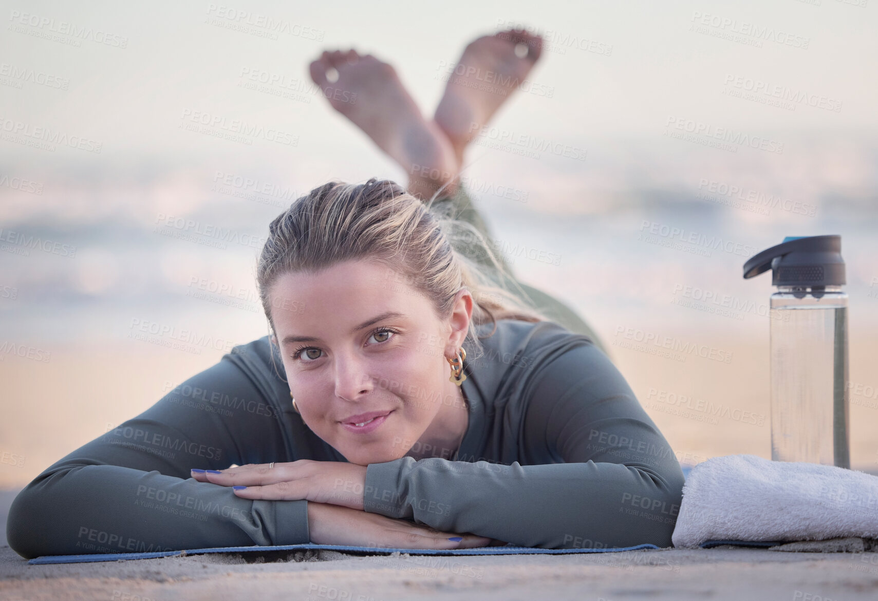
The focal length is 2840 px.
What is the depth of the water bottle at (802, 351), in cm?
244.7
